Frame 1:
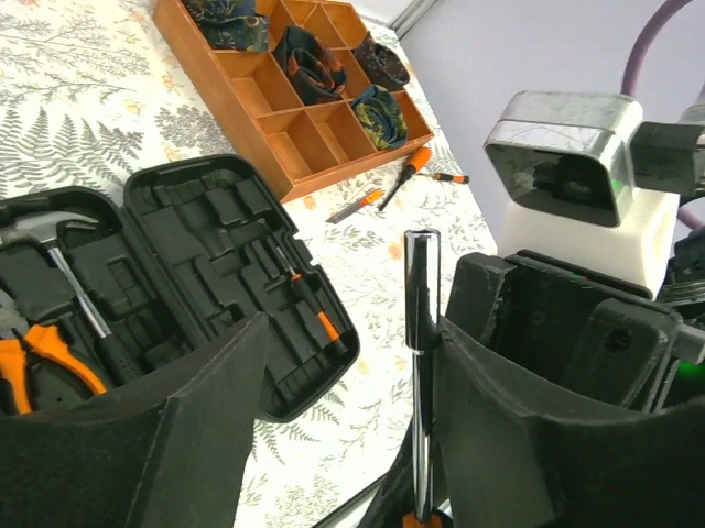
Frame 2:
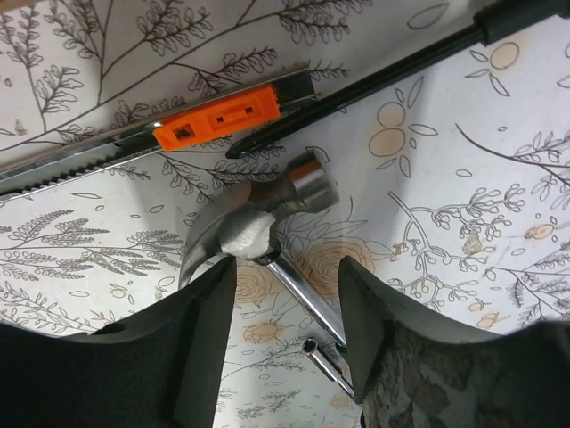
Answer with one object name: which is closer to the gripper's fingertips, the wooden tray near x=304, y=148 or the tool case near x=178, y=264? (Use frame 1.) the tool case
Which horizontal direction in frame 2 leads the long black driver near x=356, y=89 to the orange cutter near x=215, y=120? left
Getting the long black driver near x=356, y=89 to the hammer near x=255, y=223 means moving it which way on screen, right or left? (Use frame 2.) left
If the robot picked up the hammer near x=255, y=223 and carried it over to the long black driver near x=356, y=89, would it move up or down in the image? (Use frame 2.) up
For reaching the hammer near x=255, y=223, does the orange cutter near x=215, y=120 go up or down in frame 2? down
